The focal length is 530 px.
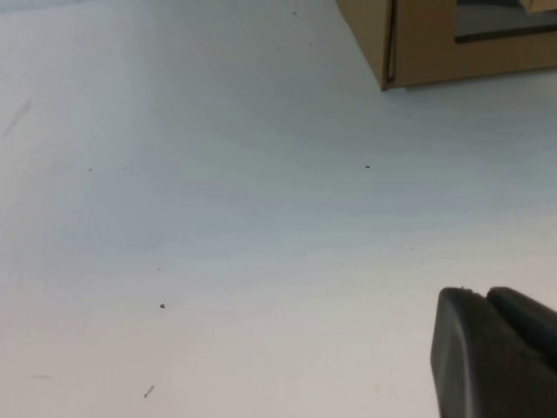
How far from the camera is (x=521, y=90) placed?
1.364 ft

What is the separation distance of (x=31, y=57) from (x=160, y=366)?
40.6 cm

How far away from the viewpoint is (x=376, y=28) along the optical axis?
1.387 ft

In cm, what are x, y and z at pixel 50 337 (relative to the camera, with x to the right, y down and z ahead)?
(-12.3, 6.8, 29.4)

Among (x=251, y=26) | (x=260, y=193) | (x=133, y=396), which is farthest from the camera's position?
(x=251, y=26)

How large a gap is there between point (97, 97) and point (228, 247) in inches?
9.05

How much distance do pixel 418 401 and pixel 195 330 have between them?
119mm

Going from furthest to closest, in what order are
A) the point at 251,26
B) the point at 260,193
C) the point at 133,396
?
the point at 251,26 > the point at 260,193 > the point at 133,396

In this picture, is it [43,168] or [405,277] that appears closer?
[405,277]

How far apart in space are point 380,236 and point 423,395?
0.097 metres

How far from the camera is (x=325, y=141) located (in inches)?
15.20

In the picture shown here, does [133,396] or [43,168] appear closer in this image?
[133,396]

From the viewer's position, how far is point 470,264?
29.8cm

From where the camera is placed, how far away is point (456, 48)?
40.5cm

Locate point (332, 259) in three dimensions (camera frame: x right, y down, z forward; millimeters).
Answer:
(34, 26, 307)

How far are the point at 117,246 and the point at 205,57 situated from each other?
0.247m

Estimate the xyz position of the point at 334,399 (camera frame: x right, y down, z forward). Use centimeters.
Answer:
(2.8, 8.8, 25.2)

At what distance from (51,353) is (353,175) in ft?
0.692

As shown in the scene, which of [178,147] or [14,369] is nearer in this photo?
[14,369]

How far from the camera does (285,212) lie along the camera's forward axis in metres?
0.337

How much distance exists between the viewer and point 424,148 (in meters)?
0.370

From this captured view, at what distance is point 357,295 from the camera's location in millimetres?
292

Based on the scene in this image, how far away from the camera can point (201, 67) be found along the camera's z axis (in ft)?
1.614
